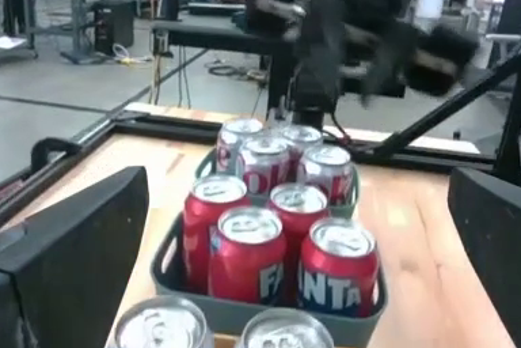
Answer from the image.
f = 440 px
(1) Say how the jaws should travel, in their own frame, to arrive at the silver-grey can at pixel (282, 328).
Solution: right: 0.003 meters, down: 0.164 meters, forward: 0.112 meters
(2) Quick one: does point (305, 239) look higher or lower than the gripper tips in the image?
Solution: lower
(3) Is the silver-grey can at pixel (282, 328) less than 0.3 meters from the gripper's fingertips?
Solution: yep
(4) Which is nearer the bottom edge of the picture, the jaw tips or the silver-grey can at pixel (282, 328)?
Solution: the silver-grey can at pixel (282, 328)
